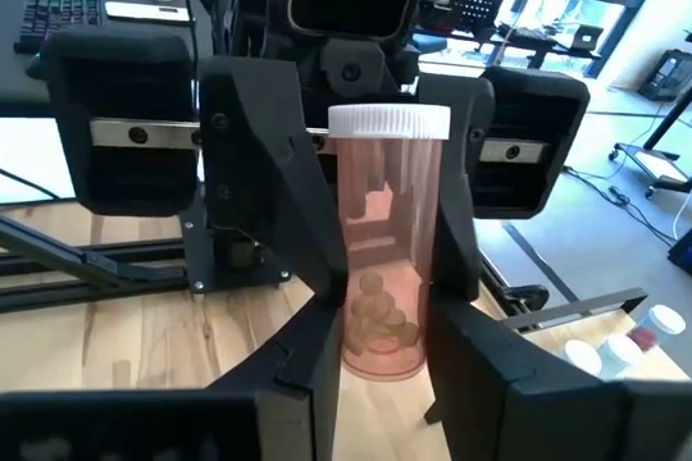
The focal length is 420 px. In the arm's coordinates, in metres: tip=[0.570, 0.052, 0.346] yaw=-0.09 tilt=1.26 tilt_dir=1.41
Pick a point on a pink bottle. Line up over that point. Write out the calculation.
Pink bottle: at (382, 243)
Going straight down, the gripper lands at: (384, 302)
Error right in the image: about -0.006 m
Error up in the image: about -0.003 m
Image right, in the arm's axes = (cos(yaw), sin(yaw)) = (cos(-0.09), sin(-0.09)) = (0.996, -0.090)
Image up, in the arm's axes = (-sin(yaw), cos(yaw)) = (0.090, 0.996)
Move = error right * image right + error up * image up = -0.006 * (0.996, -0.090) + (-0.003) * (0.090, 0.996) = (-0.006, -0.002) m
Target = tip + move = (0.570, 0.052) + (-0.006, -0.002) = (0.564, 0.050) m
Length of the move = sqrt((-0.006)^2 + (-0.002)^2) = 0.006 m
Lined up before moving (within 0.02 m)? 0.006 < 0.02, so yes
